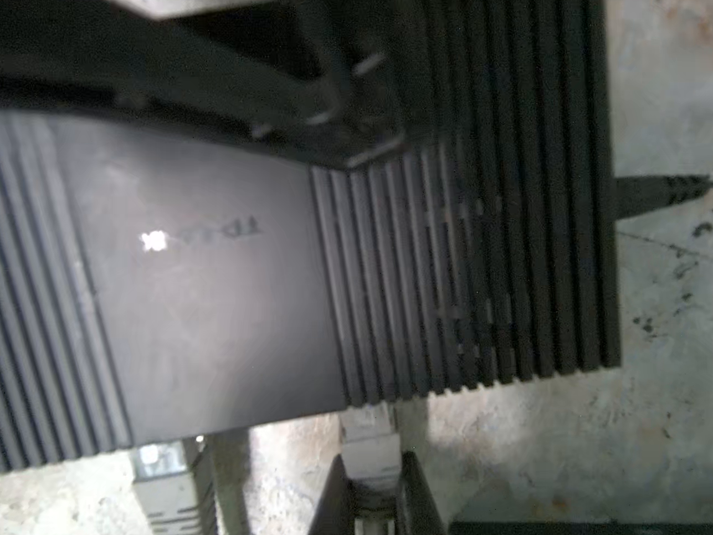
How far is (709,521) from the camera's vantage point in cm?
10.3

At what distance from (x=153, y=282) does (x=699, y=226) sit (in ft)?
0.401

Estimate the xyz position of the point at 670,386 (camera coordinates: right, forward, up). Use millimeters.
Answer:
(83, 96, -29)

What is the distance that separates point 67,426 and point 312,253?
0.163 feet

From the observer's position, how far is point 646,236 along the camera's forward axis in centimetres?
8.9

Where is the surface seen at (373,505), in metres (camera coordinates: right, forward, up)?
(0.004, 0.078, -0.045)

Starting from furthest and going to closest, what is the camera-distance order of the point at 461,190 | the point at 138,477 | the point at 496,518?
1. the point at 496,518
2. the point at 138,477
3. the point at 461,190

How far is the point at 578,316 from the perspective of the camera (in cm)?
6.4

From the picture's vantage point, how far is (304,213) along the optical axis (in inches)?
2.40

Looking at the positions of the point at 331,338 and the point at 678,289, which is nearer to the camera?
the point at 331,338

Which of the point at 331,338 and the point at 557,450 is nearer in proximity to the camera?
the point at 331,338

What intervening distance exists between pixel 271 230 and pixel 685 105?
0.325 feet

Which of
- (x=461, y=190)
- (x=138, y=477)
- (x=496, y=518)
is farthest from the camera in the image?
(x=496, y=518)

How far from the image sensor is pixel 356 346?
66mm

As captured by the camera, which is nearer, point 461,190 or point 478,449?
point 461,190

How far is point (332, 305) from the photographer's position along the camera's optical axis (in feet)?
0.210

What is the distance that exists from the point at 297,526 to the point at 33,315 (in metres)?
0.078

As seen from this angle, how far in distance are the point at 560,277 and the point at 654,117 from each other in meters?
0.055

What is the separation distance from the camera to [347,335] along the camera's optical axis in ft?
0.210

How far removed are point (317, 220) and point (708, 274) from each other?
101 mm

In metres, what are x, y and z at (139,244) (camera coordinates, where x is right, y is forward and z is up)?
(-0.035, 0.062, 0.004)

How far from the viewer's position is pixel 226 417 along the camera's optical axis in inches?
2.66

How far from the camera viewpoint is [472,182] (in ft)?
0.194
